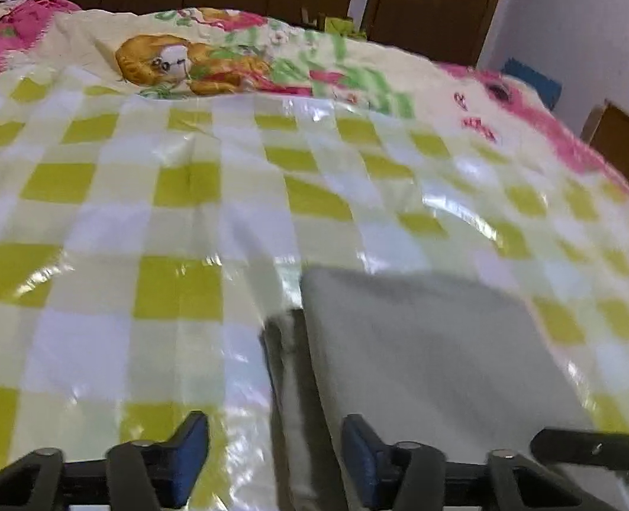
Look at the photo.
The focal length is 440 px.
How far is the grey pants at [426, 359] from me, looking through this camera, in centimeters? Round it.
23
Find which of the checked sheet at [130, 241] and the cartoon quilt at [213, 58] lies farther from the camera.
cartoon quilt
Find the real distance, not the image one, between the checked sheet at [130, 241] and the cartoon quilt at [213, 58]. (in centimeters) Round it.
51
